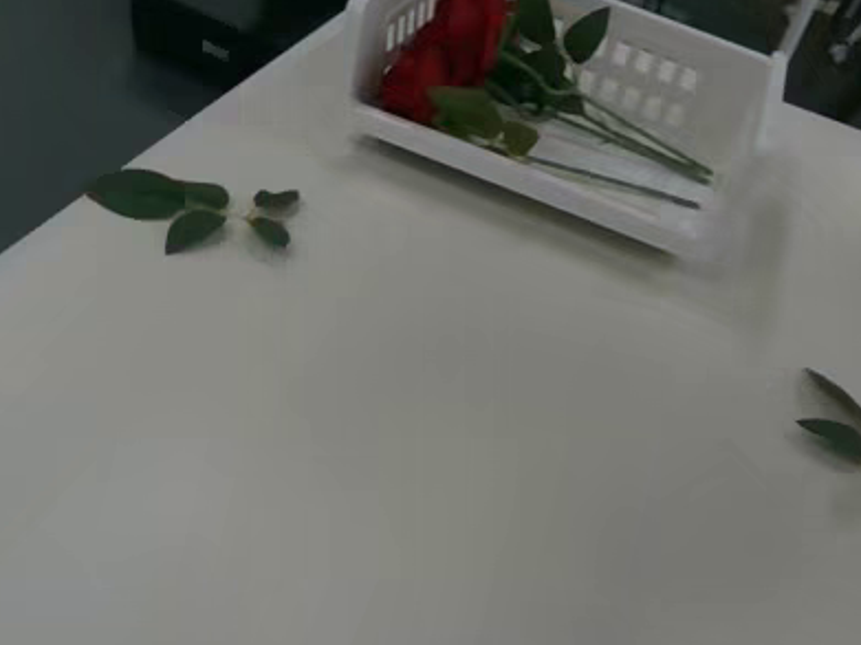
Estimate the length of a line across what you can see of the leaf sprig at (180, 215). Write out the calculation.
True size ≈ 13.5 cm
Opposite edges: (100, 204), (288, 230)
Apparent size = sqrt((288 - 100)^2 + (230 - 204)^2) = 190 px
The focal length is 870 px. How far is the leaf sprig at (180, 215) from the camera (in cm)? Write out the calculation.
Depth = focal length * true size / apparent size = 870 * 13.5 / 190 = 61.8 cm
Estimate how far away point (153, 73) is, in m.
2.245
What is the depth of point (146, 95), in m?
2.167
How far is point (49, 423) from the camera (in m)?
0.484
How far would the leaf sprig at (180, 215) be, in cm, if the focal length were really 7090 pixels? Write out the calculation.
Depth = focal length * true size / apparent size = 7090 * 13.5 / 190 = 503.8 cm
